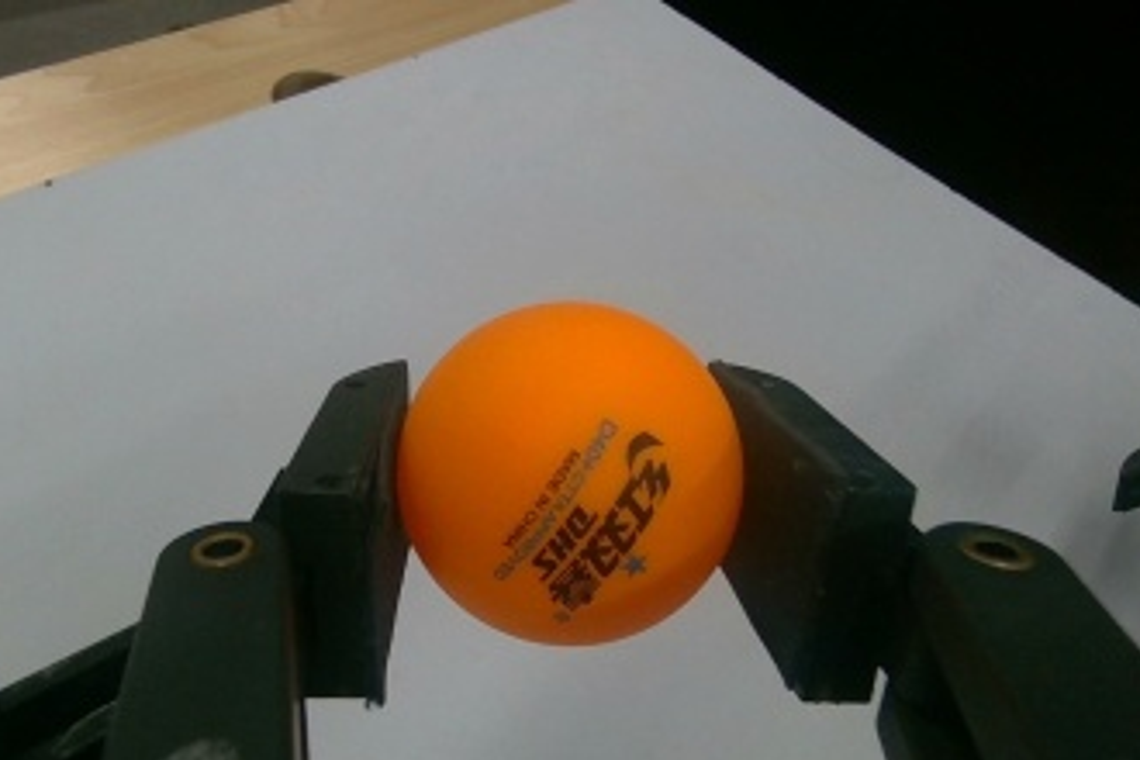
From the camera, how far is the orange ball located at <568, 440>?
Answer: Close to 8 centimeters.
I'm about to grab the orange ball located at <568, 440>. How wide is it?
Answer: Looks like 4 centimeters.
